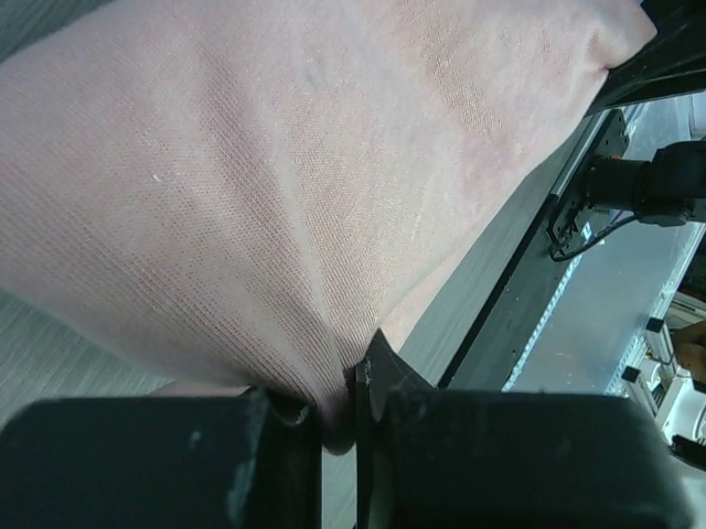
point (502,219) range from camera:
47.2 cm.
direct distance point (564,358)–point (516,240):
26.1 cm.
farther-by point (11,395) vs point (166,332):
14.3 cm.
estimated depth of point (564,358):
65.1 cm.
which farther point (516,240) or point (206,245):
Point (516,240).
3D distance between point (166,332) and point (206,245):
1.9 cm.
